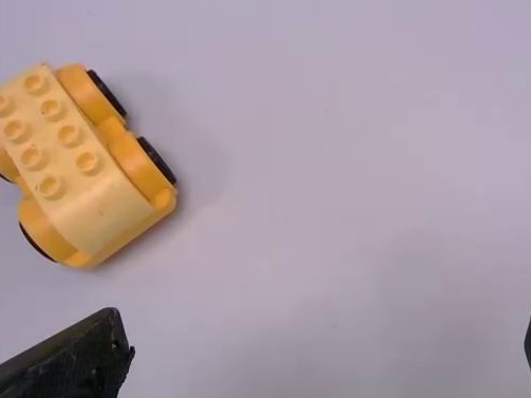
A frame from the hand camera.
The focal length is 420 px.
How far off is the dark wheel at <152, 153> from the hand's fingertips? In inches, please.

My estimate: 4.9 in.

